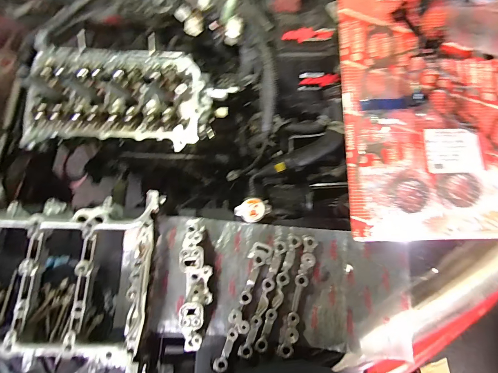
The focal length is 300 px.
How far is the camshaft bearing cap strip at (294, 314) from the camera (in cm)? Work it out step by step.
Opposite edges: (312, 236), (284, 358)
Actual size ≈ 19.7 cm
Apparent size = √((312 - 284)² + (358 - 236)²) = 125 px
Depth = focal length · actual size / apparent size = 300 · 19.7 / 125 = 47.3 cm
